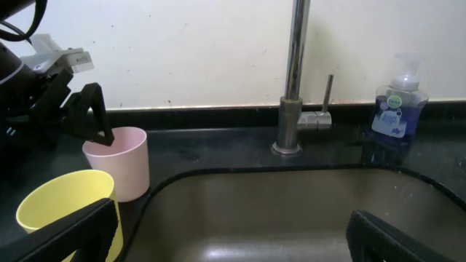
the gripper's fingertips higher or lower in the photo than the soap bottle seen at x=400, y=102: Lower.
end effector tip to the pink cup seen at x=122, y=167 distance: 9.3 inches.
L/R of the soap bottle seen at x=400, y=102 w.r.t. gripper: Right.
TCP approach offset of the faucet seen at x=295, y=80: 11.4 inches.
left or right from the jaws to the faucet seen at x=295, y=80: Right.
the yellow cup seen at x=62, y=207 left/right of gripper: Left.
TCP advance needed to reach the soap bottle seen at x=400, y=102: 12.4 inches.
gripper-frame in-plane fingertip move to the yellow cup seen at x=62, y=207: Left: 6.9 inches, down: 4.2 inches.
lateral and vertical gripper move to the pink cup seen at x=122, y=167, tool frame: Left: 5.4 inches, down: 3.9 inches.
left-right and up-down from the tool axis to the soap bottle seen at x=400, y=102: Right: 11.0 inches, down: 2.7 inches.
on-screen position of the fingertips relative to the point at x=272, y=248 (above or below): Above.
